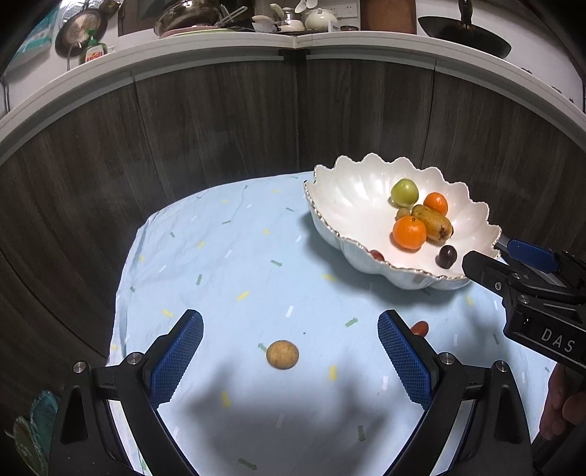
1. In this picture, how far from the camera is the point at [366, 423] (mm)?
137
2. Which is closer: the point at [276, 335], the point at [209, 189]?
point at [276, 335]
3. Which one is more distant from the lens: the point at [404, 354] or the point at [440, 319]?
point at [440, 319]
